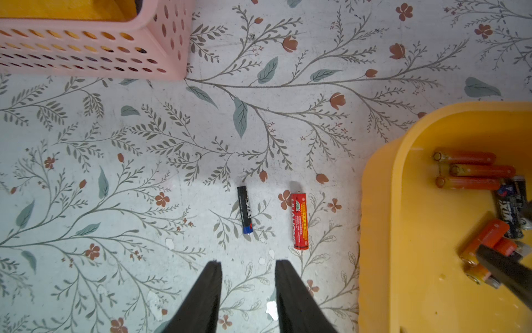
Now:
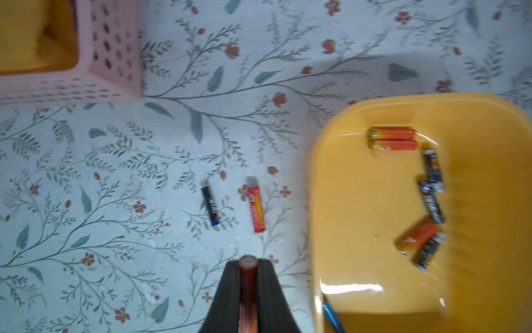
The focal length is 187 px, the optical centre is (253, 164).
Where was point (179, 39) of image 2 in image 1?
[234, 26]
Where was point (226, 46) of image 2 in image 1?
[284, 38]
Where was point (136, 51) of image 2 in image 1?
[187, 31]
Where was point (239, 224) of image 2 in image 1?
[276, 236]
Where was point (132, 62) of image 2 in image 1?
[182, 40]
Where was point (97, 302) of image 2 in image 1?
[93, 306]
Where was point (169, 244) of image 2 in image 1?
[189, 248]
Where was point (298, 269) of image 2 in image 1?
[342, 303]
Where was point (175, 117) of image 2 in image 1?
[218, 105]
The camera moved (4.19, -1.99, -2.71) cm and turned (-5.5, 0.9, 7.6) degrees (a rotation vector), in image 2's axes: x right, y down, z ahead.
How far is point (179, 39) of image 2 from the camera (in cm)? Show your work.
Match in image 1: (234, 26)
Lens distortion: small, but non-square pixels can throw off triangulation
Estimated depth ≈ 21.5 cm
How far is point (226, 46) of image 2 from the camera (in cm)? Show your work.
Match in image 1: (284, 38)
Lens distortion: small, but non-square pixels can throw off triangulation
Estimated depth ≈ 21.1 cm
